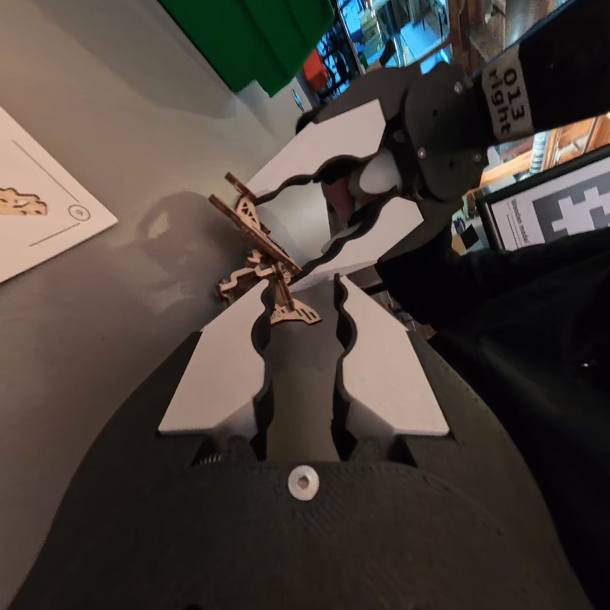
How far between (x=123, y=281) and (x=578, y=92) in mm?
203

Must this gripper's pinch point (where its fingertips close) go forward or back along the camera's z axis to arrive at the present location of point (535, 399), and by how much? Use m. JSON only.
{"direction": "forward", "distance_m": 0.057}

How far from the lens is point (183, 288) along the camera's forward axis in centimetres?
13.0

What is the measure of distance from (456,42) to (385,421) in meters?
7.320

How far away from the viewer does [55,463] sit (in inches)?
2.97

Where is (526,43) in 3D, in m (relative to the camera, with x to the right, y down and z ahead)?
(0.098, -0.116, 0.114)

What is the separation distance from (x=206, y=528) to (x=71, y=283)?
0.094 metres

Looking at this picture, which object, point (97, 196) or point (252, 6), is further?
point (252, 6)

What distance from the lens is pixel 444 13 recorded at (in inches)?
180.32

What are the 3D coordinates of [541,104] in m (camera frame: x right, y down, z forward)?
(0.111, -0.094, 0.120)

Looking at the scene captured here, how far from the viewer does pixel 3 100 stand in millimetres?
90

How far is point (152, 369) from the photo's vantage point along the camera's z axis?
106mm

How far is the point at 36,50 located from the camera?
0.105 m

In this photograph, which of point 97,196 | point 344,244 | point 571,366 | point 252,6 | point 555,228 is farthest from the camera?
point 555,228

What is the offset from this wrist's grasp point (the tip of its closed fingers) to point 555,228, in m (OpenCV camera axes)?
(0.513, -0.141, 0.373)

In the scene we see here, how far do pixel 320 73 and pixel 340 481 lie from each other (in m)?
5.153

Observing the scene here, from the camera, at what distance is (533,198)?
52.9 centimetres

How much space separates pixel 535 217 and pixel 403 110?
58.1 centimetres

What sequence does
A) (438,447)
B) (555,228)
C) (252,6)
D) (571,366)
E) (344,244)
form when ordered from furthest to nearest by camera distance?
(555,228) > (571,366) > (252,6) > (344,244) > (438,447)

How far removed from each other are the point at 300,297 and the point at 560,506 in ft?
0.771

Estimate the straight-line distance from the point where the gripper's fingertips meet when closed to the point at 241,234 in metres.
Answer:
0.067

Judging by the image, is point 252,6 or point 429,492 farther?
point 252,6

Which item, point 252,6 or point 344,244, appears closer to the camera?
point 344,244

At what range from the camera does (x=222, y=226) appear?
171mm

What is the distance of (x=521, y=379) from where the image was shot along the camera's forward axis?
0.744ft

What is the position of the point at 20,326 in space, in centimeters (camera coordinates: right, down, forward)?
(-8.6, 0.6, 7.8)

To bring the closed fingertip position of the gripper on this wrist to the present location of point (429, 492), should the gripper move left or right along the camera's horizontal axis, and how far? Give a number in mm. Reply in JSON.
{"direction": "right", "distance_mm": 23}
